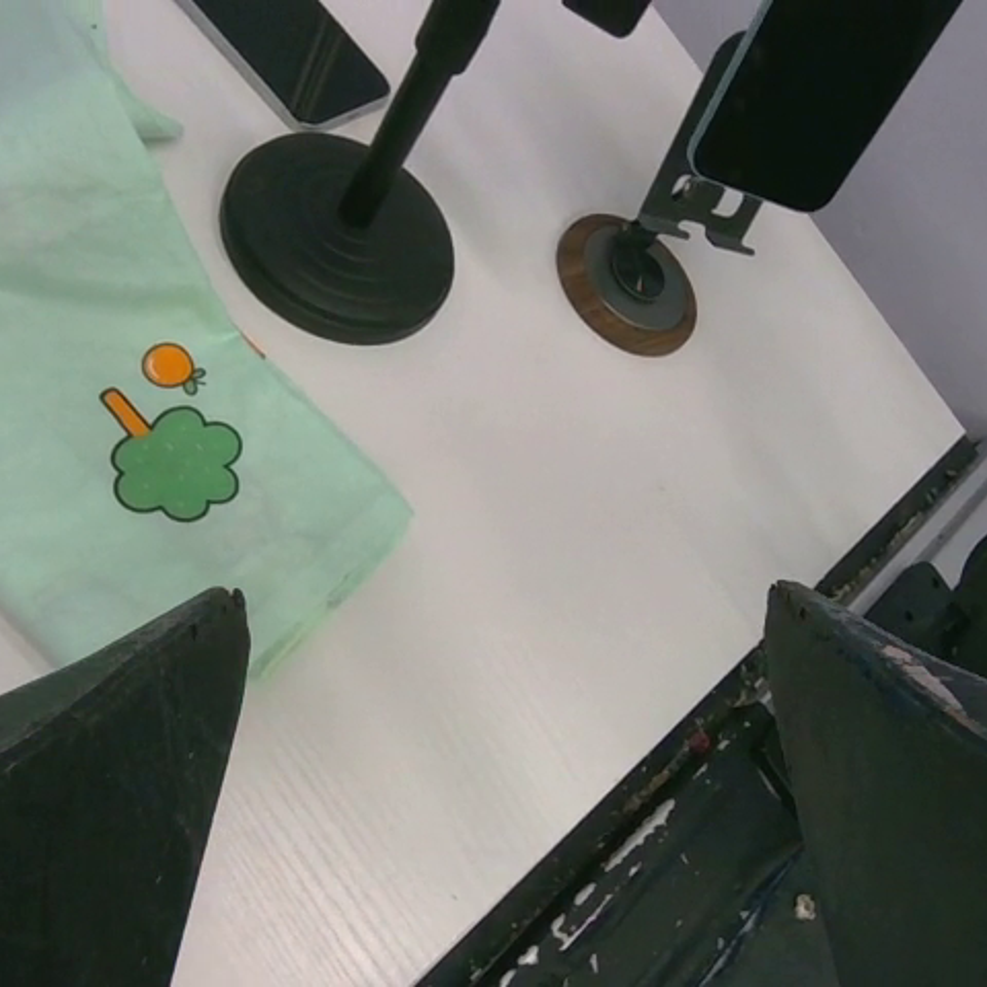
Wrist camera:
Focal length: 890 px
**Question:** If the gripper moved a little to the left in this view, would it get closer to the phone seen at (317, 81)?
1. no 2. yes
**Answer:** 2

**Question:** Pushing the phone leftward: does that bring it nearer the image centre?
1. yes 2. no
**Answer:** 2

